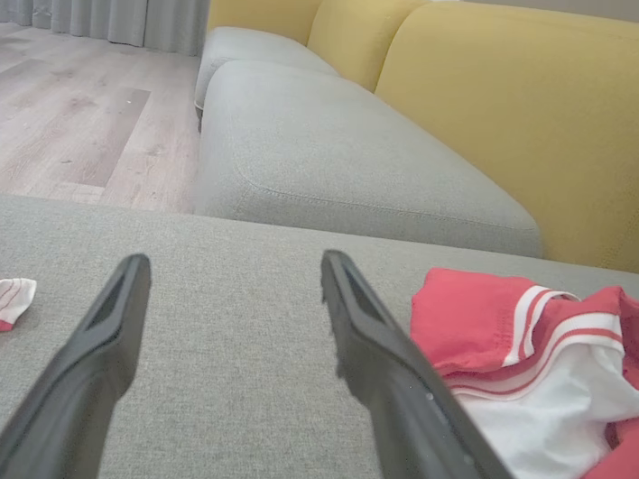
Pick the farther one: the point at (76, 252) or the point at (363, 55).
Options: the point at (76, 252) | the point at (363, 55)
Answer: the point at (363, 55)
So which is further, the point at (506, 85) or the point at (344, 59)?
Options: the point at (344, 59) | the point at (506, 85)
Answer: the point at (344, 59)
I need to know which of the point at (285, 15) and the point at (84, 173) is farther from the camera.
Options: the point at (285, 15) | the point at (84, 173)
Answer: the point at (285, 15)
